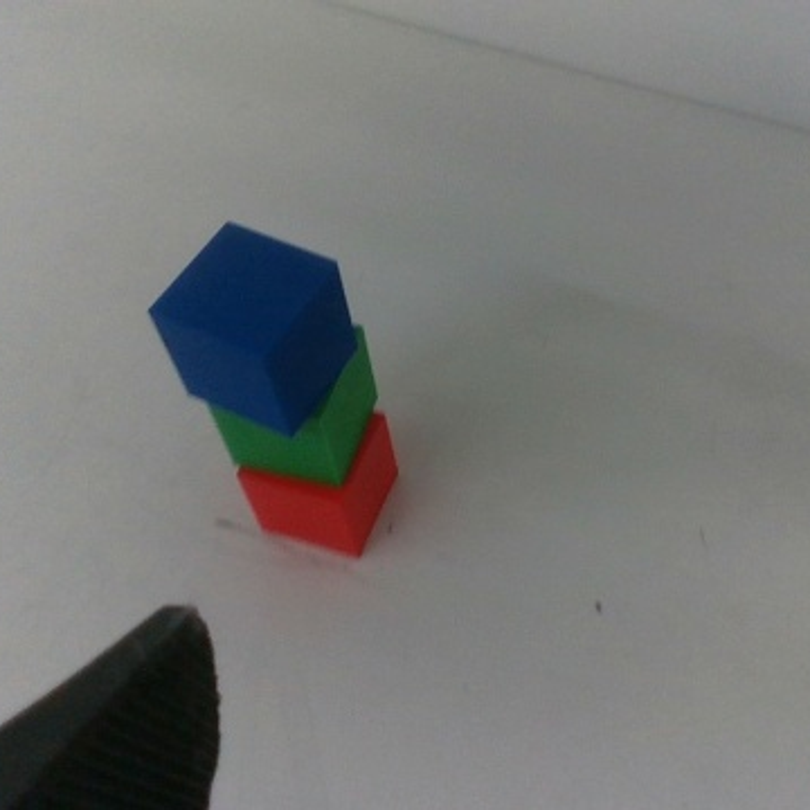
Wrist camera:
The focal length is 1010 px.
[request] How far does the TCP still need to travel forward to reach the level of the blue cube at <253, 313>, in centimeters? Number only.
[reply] 24.9
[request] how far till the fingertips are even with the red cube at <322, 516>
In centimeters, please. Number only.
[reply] 29.8
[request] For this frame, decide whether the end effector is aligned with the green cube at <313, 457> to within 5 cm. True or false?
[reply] false
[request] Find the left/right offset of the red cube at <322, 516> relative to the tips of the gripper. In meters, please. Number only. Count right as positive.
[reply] -0.070
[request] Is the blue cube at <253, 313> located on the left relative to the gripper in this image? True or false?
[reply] true
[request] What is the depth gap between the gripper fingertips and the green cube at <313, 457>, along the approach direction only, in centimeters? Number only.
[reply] 28.1
